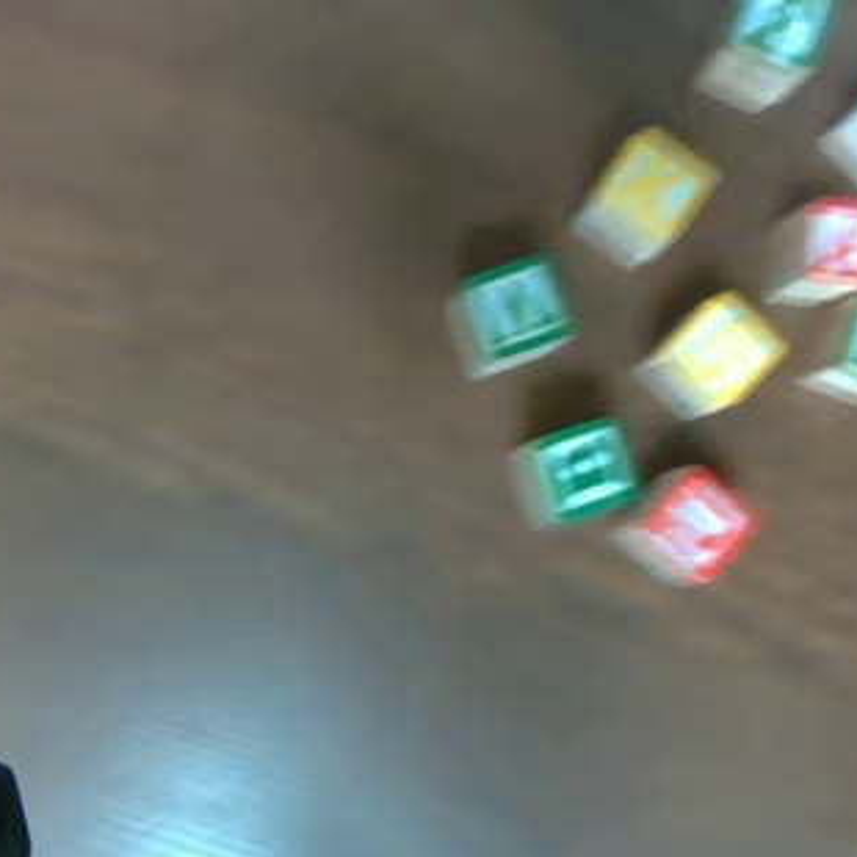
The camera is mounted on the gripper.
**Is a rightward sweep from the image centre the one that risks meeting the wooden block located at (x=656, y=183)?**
yes

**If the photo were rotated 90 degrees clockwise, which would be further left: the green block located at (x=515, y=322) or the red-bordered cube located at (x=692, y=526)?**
the red-bordered cube

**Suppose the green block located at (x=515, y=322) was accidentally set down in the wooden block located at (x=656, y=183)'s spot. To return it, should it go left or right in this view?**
left

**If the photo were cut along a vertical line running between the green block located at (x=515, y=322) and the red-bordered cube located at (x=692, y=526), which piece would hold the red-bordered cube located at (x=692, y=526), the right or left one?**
right

